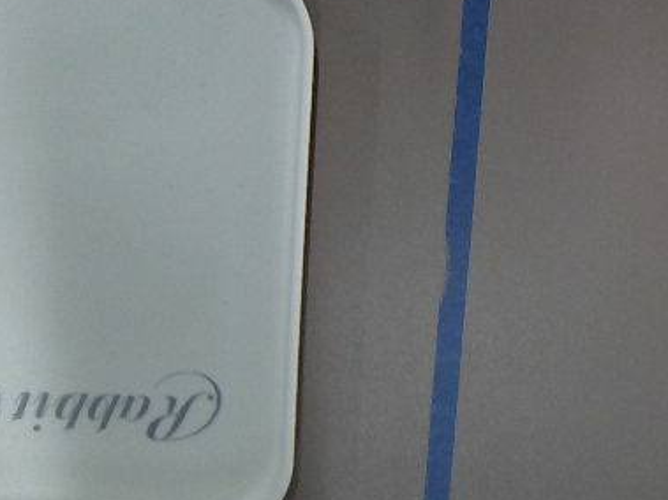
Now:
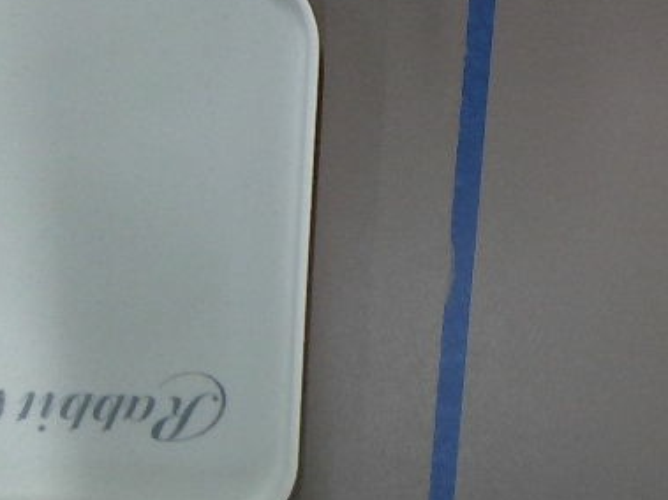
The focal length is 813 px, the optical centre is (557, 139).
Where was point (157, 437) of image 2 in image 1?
[152, 436]
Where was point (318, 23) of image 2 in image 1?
[312, 22]
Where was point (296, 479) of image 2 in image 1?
[292, 478]
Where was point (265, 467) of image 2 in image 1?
[260, 466]
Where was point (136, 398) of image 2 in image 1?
[131, 398]
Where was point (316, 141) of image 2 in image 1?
[311, 140]
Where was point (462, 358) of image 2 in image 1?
[458, 356]
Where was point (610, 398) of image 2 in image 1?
[605, 396]
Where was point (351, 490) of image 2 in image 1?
[347, 488]
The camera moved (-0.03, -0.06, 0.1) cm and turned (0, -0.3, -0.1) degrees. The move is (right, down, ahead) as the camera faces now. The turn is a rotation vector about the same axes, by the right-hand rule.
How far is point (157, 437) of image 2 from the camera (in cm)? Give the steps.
Same point in image 1: (152, 436)
Lens distortion: small
Without the rotation = (152, 436) rotated by (0, 0.3, 0.1) degrees = (157, 435)
Parallax in y = 435 - 437 = -2 px, too small to triangulate
Depth: about 30.8 cm
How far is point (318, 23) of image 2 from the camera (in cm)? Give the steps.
Same point in image 1: (312, 22)
Lens distortion: small
Without the rotation = (312, 22) rotated by (0, 0.3, 0.1) degrees = (317, 22)
Parallax in x = 317 - 318 = -1 px, too small to triangulate
Depth: about 29.8 cm
